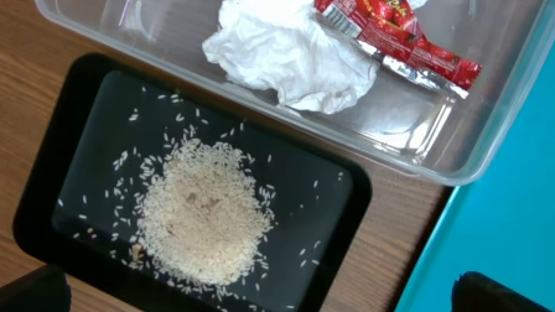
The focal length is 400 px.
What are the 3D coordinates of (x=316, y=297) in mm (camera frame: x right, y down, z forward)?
(34, 125, 360)

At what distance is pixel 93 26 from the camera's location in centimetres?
33.4

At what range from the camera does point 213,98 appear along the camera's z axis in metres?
0.360

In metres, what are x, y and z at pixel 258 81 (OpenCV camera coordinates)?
(-0.016, -0.063, 0.337)

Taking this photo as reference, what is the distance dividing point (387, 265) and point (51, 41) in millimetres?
374

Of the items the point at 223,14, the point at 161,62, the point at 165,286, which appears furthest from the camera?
the point at 165,286

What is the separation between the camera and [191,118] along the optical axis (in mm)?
363

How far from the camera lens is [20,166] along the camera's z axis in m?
0.384

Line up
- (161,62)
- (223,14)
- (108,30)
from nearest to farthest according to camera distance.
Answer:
(161,62) → (223,14) → (108,30)

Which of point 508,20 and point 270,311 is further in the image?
point 270,311

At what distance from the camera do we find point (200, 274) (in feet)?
1.221

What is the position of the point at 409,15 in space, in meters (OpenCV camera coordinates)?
(0.102, -0.110, 0.313)

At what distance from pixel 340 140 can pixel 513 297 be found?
0.230 m

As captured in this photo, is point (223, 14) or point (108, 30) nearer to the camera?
point (223, 14)

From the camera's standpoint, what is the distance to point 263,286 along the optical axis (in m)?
0.369

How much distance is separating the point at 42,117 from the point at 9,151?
5.1 cm

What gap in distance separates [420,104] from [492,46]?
73mm

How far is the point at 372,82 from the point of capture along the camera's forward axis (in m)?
0.333

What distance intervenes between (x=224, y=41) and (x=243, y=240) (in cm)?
17.6

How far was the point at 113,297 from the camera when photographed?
385 millimetres

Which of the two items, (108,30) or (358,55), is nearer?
(358,55)

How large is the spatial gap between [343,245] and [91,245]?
238mm

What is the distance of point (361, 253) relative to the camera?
36.2cm
